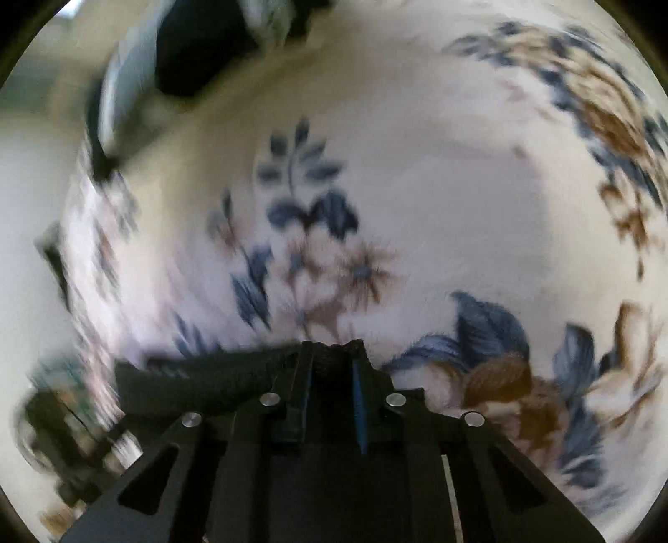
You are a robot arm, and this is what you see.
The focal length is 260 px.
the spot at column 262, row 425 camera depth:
0.069 metres
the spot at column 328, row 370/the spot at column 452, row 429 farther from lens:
the spot at column 328, row 370
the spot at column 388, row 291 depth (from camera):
0.131 metres
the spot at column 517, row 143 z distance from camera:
0.096 metres
